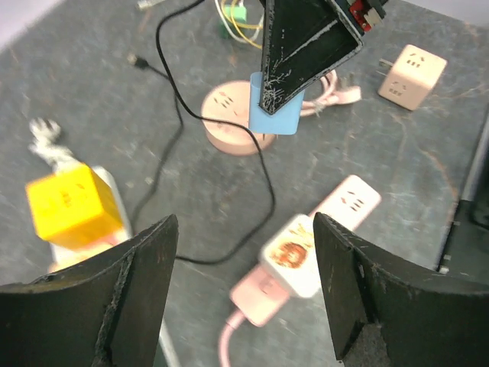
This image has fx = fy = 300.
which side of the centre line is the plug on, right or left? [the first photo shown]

right

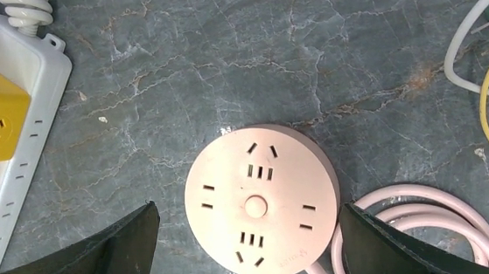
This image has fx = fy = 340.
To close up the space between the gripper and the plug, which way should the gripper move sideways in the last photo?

left

